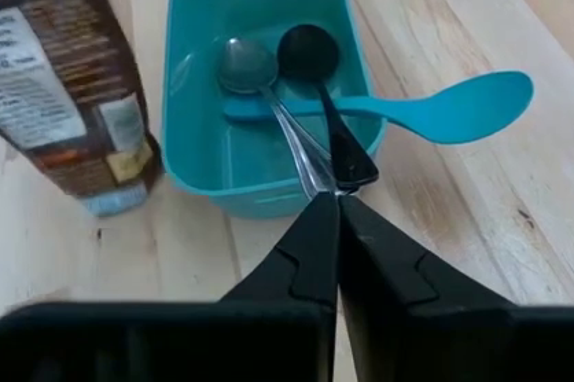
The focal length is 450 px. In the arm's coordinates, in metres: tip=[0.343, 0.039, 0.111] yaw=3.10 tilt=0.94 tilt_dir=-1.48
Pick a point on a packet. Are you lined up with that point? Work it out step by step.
Packet: at (29, 51)
Going straight down, the gripper lands at: (368, 315)
Offset right in the image ≈ -0.121 m
Offset up in the image ≈ 0.082 m
Image right, in the arm's axes = (cos(yaw), sin(yaw)) = (cos(3.10), sin(3.10)) = (-0.999, 0.042)
Image up, in the arm's axes = (-sin(yaw), cos(yaw)) = (-0.042, -0.999)
Move = offset right × image right + offset up × image up = -0.121 × (-0.999, 0.042) + 0.082 × (-0.042, -0.999) = (0.117, -0.087) m
New position = tip + move = (0.343, 0.039) + (0.117, -0.087) = (0.460, -0.048) m
Length of the move = √(0.117² + (-0.087)²) = 0.146 m
Lined up (within 0.02 m)? 0.146 ≥ 0.02, so no
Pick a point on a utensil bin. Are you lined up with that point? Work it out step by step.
Utensil bin: at (228, 160)
Going straight down, the gripper lands at: (368, 315)
Offset right in the image ≈ -0.075 m
Offset up in the image ≈ 0.089 m
Image right, in the arm's axes = (cos(yaw), sin(yaw)) = (cos(3.10), sin(3.10)) = (-0.999, 0.042)
Image up, in the arm's axes = (-sin(yaw), cos(yaw)) = (-0.042, -0.999)
Move = offset right × image right + offset up × image up = -0.075 × (-0.999, 0.042) + 0.089 × (-0.042, -0.999) = (0.071, -0.092) m
New position = tip + move = (0.343, 0.039) + (0.071, -0.092) = (0.414, -0.053) m
Length of the move = √(0.071² + (-0.092)²) = 0.116 m
Lined up (within 0.02 m)? 0.116 ≥ 0.02, so no
